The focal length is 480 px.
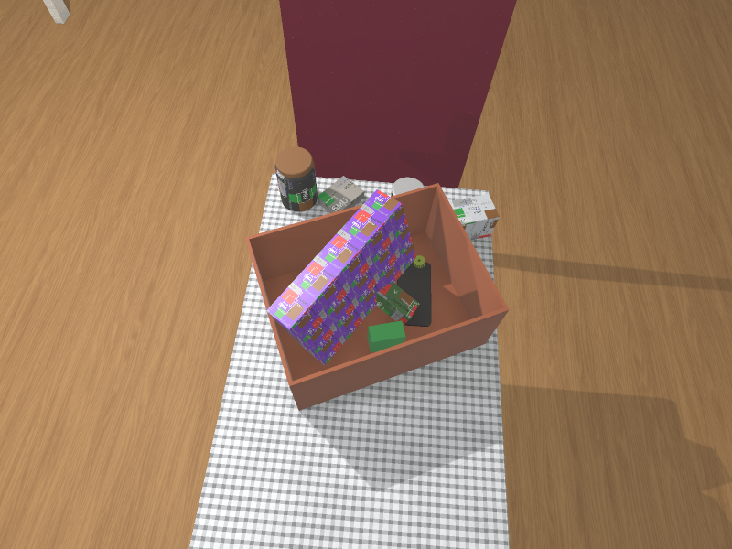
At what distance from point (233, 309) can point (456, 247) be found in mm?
1205

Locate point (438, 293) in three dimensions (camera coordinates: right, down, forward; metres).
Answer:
(0.158, 0.041, 1.046)

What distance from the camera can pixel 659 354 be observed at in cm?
189.3

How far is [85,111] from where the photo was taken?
242.3cm

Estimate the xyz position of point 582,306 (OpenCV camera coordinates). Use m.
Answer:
(0.892, 0.130, 1.985)

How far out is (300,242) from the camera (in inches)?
38.30

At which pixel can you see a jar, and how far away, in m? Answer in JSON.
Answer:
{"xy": [296, 178], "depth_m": 1.036}

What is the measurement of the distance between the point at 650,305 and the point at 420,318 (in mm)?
1454

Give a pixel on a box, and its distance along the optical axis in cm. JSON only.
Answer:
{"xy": [385, 336], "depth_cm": 92.8}

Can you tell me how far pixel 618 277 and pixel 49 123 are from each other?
2.759m

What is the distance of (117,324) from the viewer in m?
1.882

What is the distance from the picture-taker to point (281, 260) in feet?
3.288

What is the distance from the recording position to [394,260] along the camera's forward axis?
944 mm

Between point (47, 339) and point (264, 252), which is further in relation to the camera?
point (47, 339)

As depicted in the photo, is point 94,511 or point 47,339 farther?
point 47,339

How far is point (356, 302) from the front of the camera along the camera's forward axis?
912mm

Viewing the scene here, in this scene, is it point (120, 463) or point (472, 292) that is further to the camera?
point (120, 463)

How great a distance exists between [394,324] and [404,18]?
76.2 cm

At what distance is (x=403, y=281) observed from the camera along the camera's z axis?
1048 millimetres
